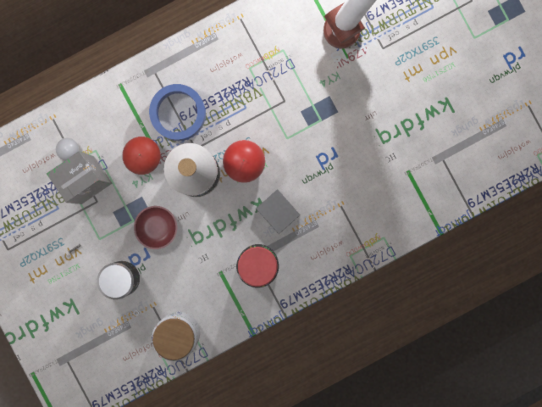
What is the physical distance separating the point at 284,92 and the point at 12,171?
0.53 meters

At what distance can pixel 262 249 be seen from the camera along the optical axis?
7.943 feet

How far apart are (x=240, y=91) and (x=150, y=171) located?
22.9cm

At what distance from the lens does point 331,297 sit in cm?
338.0

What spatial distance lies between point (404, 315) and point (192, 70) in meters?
1.07

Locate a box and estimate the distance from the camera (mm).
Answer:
(79, 178), 2369 mm

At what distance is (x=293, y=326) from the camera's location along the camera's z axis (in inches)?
133.01

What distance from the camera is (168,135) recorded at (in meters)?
2.52

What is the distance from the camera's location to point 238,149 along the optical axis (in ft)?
8.20

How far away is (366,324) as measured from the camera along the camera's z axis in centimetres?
337.9

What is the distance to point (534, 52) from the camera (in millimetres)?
2571

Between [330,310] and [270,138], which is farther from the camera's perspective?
[330,310]

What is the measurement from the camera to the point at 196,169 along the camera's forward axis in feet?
7.47

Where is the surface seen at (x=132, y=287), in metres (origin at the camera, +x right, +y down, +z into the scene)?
(-0.247, 0.149, 2.446)

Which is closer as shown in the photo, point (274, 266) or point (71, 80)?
point (274, 266)

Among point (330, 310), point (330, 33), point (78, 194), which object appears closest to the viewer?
point (78, 194)

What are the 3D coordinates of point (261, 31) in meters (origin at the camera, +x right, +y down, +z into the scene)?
(-0.018, -0.322, 2.571)

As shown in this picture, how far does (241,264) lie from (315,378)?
1.02 m

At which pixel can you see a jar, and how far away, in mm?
[257, 265], 2421 mm
